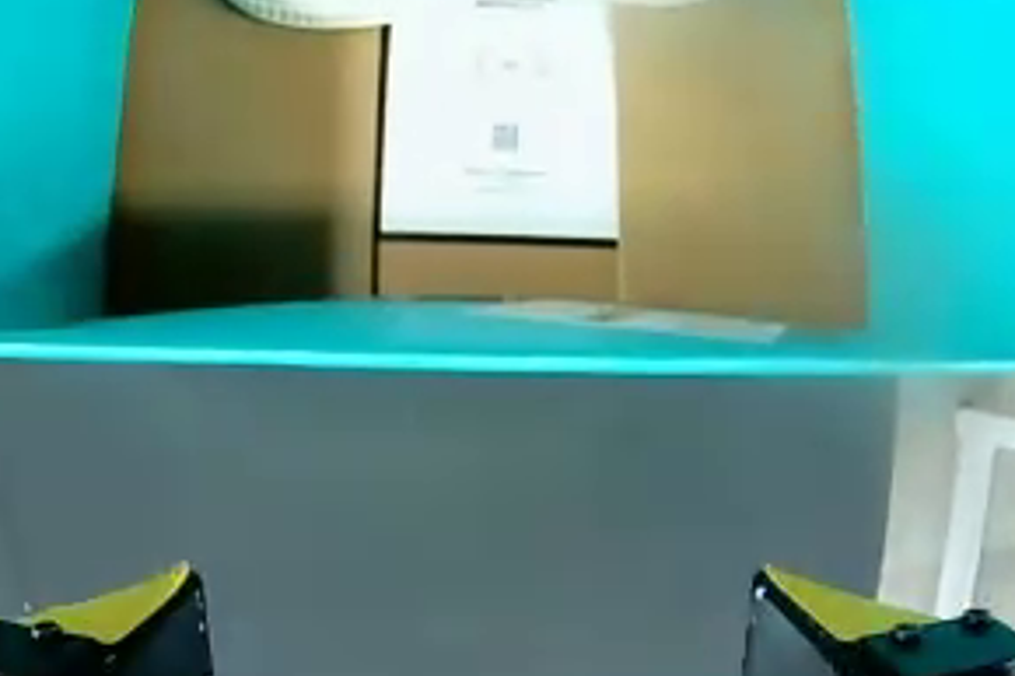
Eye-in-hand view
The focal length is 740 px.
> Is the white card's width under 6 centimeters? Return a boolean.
False
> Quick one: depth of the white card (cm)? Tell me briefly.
Estimated at 34.8 centimeters.
